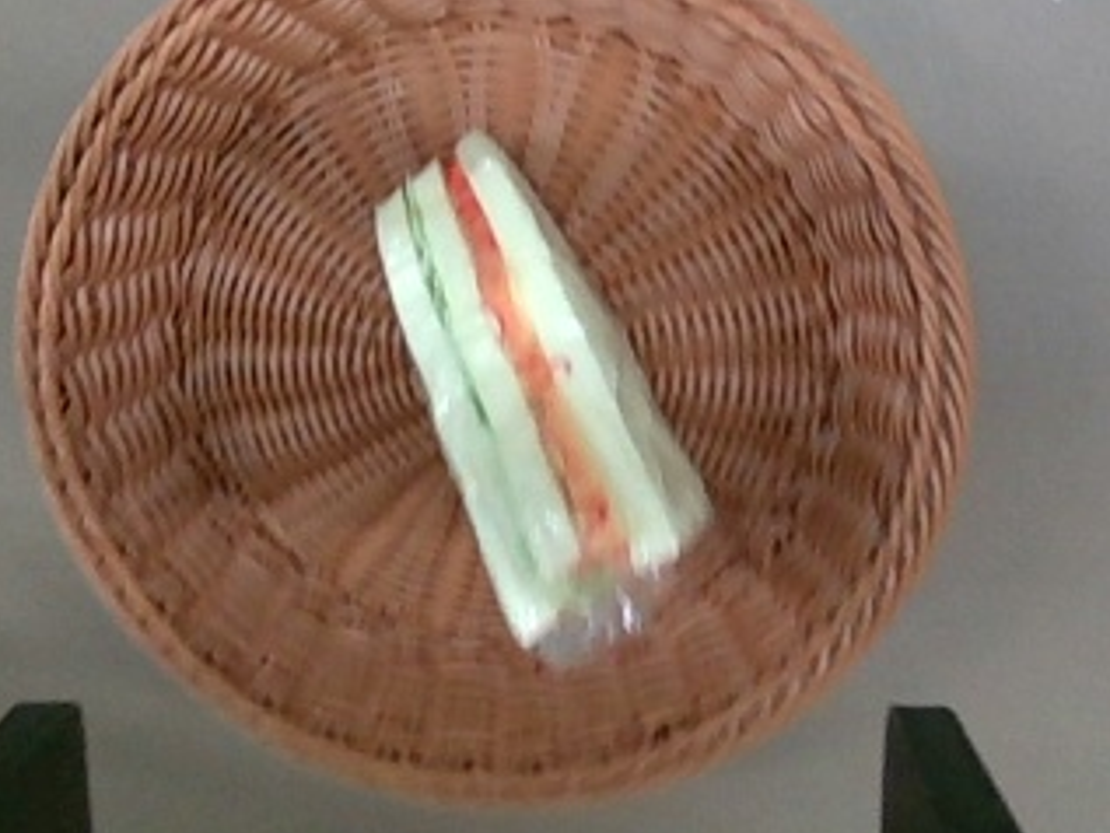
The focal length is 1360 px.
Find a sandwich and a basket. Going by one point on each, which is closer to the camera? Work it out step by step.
Sandwich: at (530, 390), depth ≈ 37.4 cm
Basket: at (169, 484), depth ≈ 45.8 cm
Comparison: 37.4 < 45.8
Answer: sandwich
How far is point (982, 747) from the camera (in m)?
0.50
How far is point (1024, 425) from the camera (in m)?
0.47
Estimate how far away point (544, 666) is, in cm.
47.5
